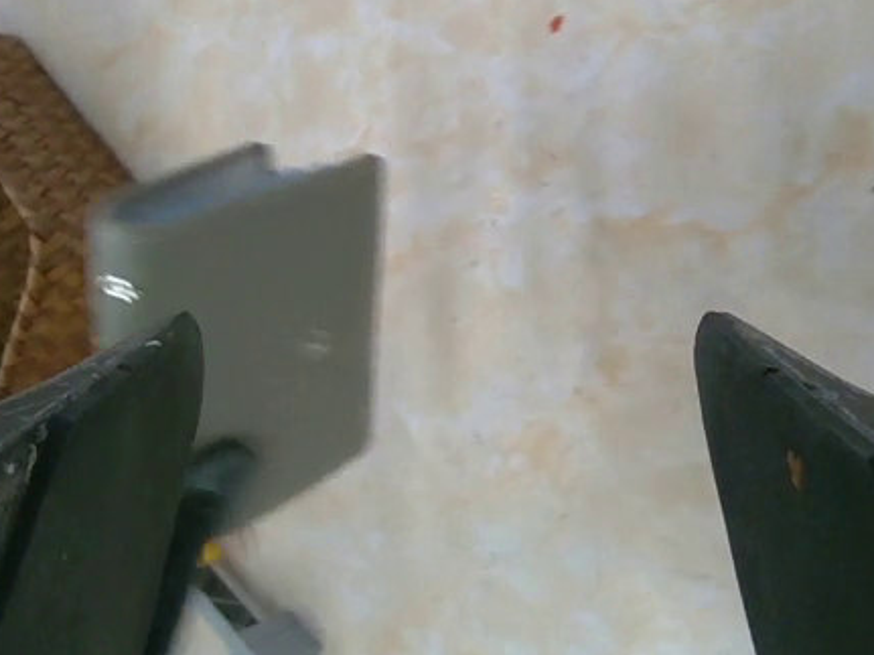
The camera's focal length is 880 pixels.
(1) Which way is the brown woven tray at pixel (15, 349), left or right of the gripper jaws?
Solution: left
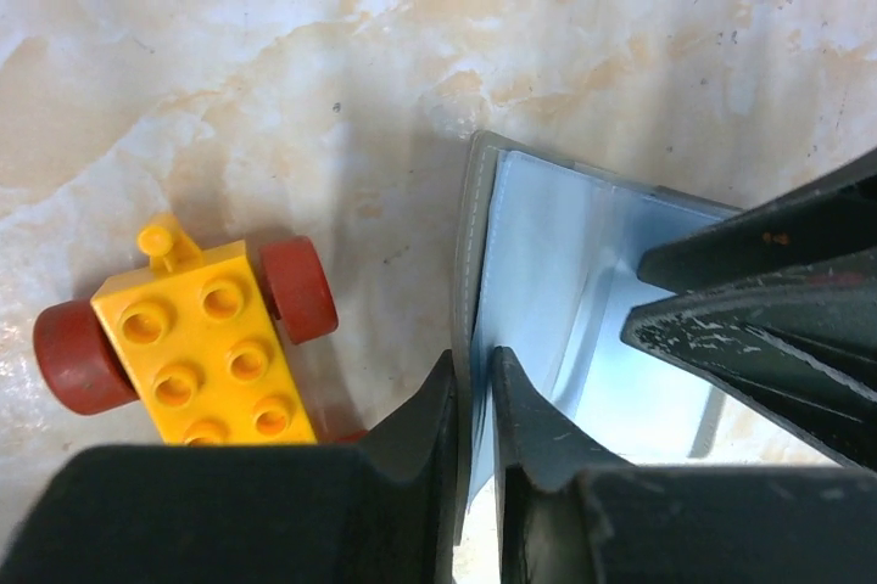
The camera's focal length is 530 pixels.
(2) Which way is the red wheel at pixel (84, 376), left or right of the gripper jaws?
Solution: left
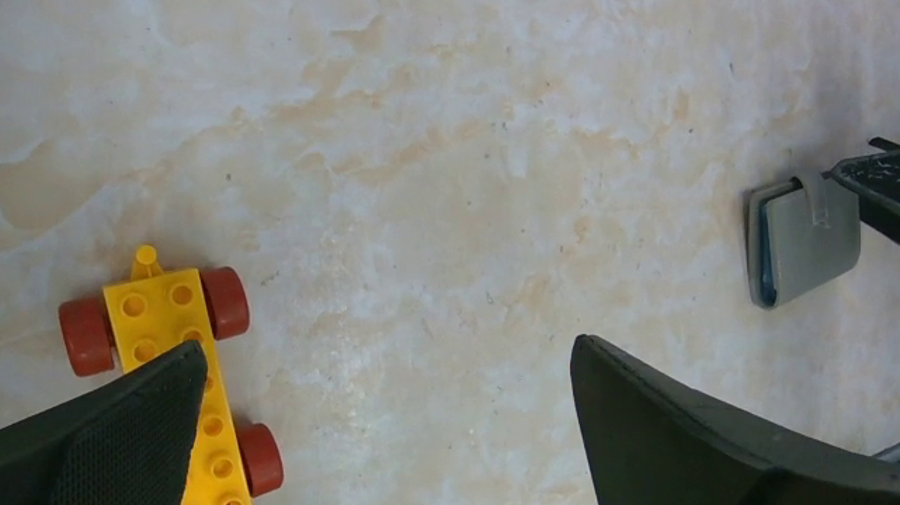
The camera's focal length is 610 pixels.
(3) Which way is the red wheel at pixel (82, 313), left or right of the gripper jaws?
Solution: left
